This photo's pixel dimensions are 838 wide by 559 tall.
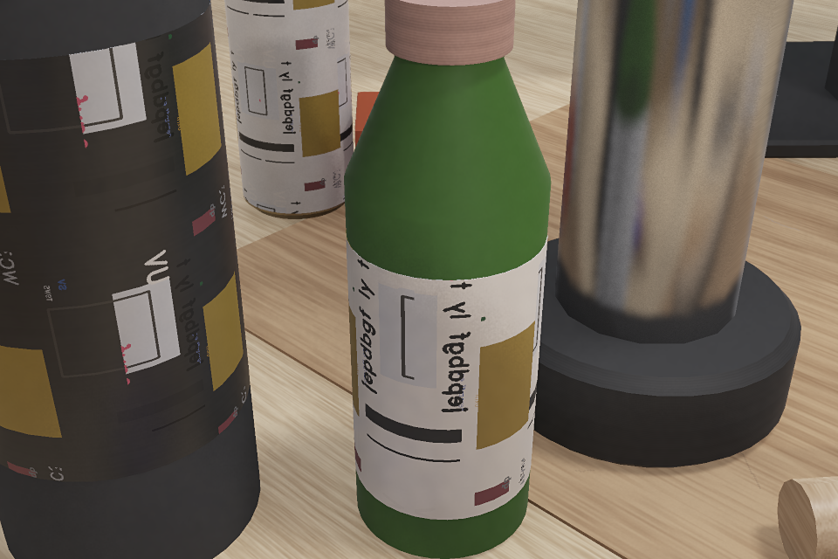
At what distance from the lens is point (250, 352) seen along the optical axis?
0.378 meters

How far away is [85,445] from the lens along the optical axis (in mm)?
252

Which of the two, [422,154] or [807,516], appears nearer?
[422,154]

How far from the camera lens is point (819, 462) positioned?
1.059 feet

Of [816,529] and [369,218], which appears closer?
[369,218]

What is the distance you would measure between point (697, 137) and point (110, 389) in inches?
6.69

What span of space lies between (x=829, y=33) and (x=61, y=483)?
0.640 m

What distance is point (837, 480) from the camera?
0.915 ft

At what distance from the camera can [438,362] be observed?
0.253m

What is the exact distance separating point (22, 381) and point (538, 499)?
15.2cm

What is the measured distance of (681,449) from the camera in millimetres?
312

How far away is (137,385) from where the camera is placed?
248 mm

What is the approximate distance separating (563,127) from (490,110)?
13.48 inches

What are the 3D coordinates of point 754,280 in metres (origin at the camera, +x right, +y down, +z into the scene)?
(0.116, 0.000, 0.352)

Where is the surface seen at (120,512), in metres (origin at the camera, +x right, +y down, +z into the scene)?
(-0.078, 0.061, 0.265)

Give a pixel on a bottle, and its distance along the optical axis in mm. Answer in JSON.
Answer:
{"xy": [445, 284], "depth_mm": 241}

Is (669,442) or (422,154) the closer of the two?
(422,154)

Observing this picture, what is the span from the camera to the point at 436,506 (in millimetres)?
277
